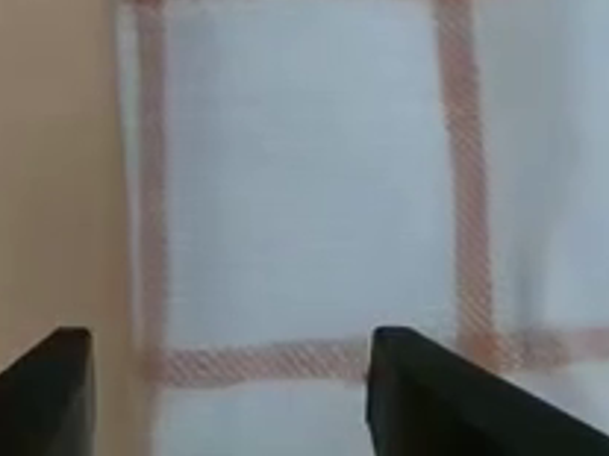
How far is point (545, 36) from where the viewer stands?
0.182m

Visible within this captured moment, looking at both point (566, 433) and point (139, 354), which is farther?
point (139, 354)

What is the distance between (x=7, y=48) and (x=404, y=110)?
0.074m

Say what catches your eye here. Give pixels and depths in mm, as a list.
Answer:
- towel (569, 122): 183 mm

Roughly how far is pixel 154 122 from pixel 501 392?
99 millimetres

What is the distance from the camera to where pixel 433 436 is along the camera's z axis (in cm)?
9.0

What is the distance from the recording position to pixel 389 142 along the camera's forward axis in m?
0.179

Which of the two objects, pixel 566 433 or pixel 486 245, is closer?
pixel 566 433

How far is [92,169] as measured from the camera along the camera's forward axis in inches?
6.73

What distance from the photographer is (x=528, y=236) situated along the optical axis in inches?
7.15

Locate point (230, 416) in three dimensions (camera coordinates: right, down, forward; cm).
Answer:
(-1.4, 3.5, 17.7)

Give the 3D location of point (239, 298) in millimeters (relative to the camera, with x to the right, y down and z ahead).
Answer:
(-12, 13, 176)

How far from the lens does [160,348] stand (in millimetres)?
175

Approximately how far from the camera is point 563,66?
0.183 meters

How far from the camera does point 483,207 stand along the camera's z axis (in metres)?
0.181

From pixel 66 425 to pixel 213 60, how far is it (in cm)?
10.6
